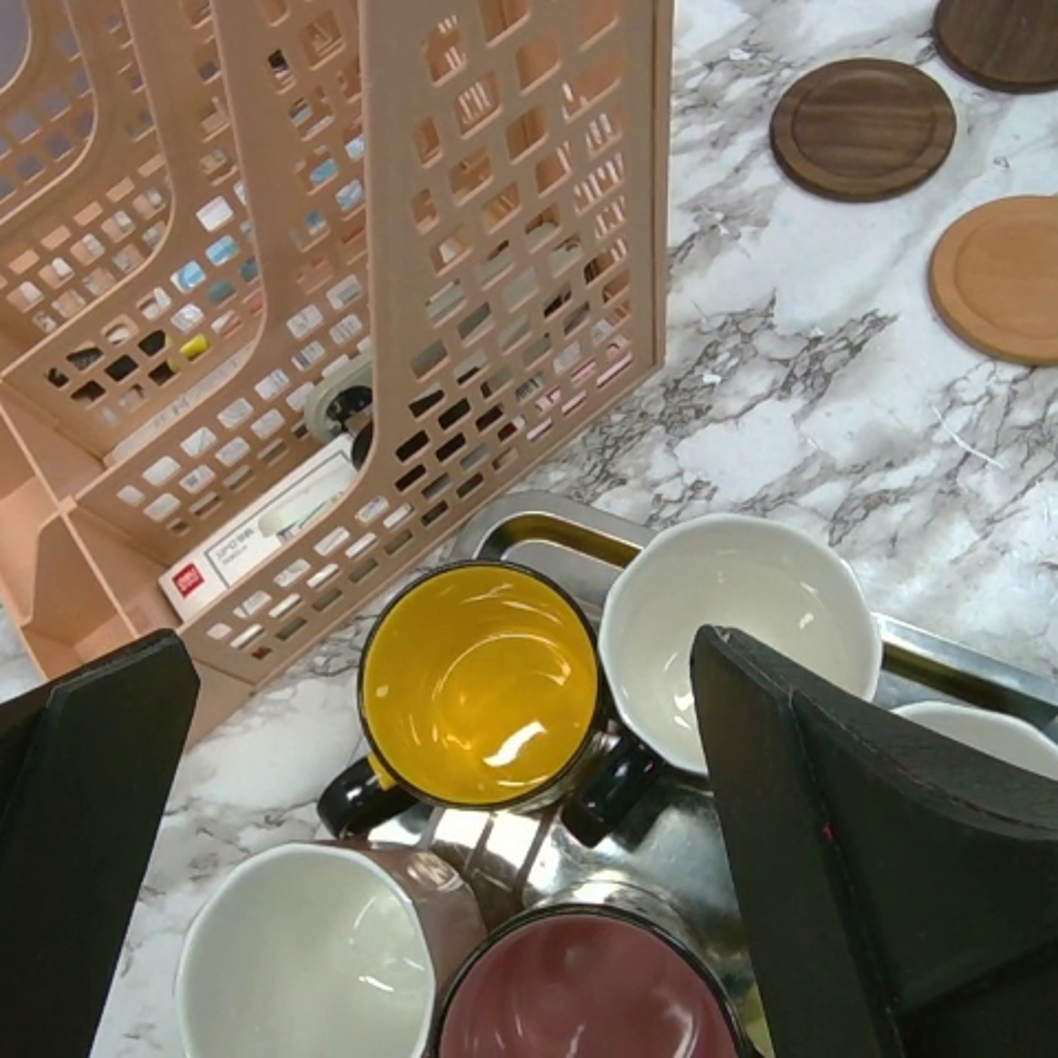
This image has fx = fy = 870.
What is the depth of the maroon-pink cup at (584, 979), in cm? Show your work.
Actual size ≈ 7.1 cm
Edge pixels: (455, 979), (715, 979)
Apparent size = 715 - 455 = 260 px
Distance = focal length * actual size / apparent size = 870 * 7.1 / 260 = 23.8 cm
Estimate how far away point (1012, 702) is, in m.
0.341
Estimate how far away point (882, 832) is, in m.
0.081
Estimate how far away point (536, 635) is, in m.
0.360
